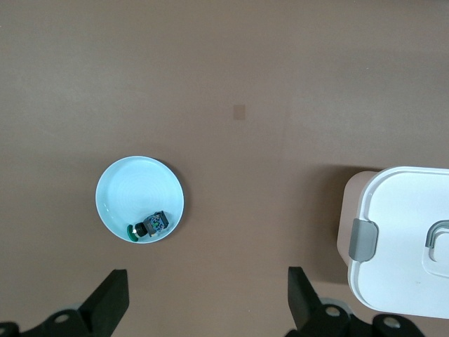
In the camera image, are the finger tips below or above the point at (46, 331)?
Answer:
above
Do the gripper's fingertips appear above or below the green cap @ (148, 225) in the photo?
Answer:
below
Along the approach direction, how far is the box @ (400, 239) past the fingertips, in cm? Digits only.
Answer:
24.6
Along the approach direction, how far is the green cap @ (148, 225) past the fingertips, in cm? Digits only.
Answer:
38.4
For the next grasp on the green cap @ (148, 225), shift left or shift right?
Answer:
left
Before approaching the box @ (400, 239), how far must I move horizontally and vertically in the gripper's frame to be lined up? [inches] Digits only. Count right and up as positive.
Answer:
(10.9, -2.5)
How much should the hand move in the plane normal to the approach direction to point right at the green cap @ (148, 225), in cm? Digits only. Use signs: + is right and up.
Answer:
(-15.0, -8.3)
